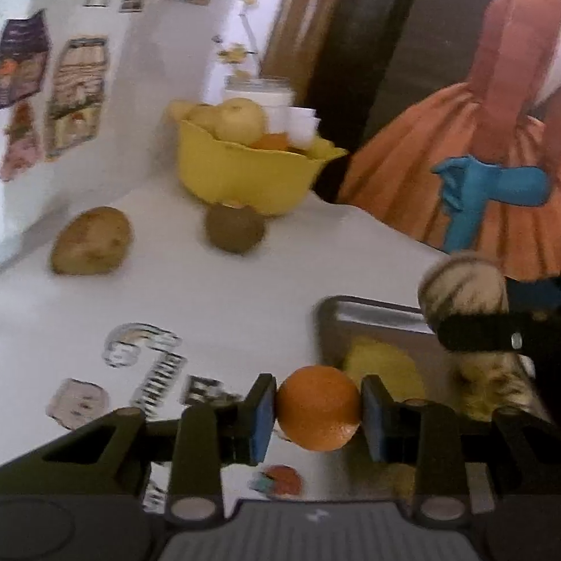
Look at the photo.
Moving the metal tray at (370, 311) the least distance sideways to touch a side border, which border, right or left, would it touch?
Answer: right
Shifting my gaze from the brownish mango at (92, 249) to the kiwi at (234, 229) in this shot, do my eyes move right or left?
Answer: right
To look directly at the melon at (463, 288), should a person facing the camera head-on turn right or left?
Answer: left
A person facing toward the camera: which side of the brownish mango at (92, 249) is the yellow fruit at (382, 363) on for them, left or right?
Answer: left
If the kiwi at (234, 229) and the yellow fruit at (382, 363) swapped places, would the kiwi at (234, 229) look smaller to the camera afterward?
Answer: no
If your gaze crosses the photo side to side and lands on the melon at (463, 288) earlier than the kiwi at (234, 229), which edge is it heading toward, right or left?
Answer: left
